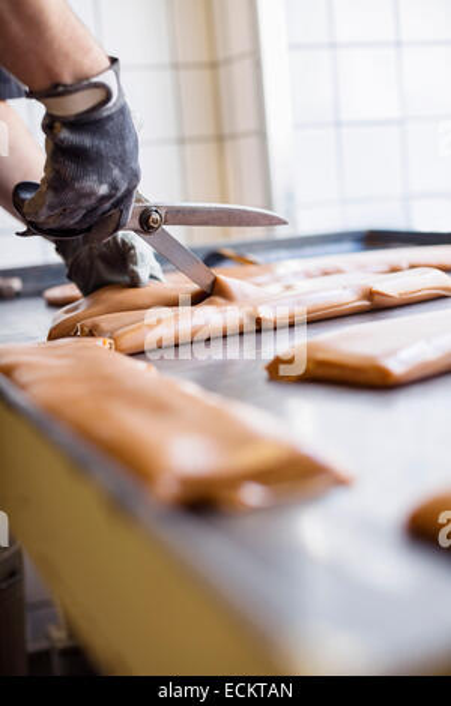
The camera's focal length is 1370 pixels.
max dimension of the scissors:
0.26 metres
the scissors blade at pixel (208, 215) span across:
0.02 metres
the scissors blade at pixel (208, 215) measured length:
0.15 metres
the scissors blade at pixel (208, 215) → the black glove at pixel (84, 158) length:
0.22 metres
